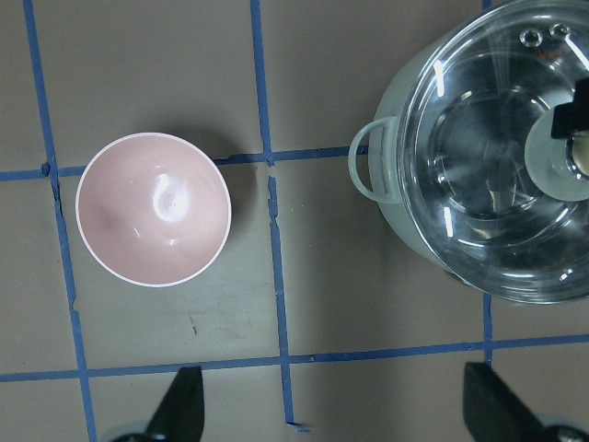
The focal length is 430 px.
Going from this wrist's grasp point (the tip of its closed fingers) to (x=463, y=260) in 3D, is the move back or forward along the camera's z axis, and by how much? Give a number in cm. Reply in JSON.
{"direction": "forward", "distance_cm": 19.3}

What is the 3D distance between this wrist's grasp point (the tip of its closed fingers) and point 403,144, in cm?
22.3

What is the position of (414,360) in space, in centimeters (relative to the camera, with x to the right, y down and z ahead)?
(13.7, 16.0, 49.7)

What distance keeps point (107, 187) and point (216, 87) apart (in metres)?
0.153

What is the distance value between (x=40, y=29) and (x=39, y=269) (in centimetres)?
25.8

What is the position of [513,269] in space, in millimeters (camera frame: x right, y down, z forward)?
(187, 40, 368)

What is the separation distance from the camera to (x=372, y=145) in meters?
0.406

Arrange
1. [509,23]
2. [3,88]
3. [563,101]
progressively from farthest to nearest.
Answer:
[3,88]
[563,101]
[509,23]

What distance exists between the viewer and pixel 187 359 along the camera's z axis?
1.633ft

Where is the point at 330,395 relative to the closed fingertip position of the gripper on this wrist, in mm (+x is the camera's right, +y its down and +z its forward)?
(28, 146, 343)

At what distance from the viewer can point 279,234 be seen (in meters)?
0.476

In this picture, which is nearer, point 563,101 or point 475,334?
point 563,101

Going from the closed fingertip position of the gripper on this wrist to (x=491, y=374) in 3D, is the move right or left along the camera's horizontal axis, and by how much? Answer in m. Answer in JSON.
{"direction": "right", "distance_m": 0.049}

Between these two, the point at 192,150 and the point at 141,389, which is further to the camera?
the point at 141,389

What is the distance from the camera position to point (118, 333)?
493mm

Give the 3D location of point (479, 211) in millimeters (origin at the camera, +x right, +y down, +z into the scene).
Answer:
(182, -11, 426)

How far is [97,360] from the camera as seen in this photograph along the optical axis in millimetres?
498

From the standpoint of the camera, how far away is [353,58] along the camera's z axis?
44.9 cm

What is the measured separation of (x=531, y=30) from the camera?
1.126 ft

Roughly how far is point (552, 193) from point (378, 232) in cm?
20.0

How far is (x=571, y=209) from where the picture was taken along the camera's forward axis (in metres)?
0.412

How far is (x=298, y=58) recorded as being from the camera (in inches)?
17.67

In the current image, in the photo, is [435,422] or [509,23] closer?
[509,23]

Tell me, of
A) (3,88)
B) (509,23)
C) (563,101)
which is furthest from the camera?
(3,88)

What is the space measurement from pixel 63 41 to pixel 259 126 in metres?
0.222

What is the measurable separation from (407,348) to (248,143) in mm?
295

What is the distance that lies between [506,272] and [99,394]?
0.464 meters
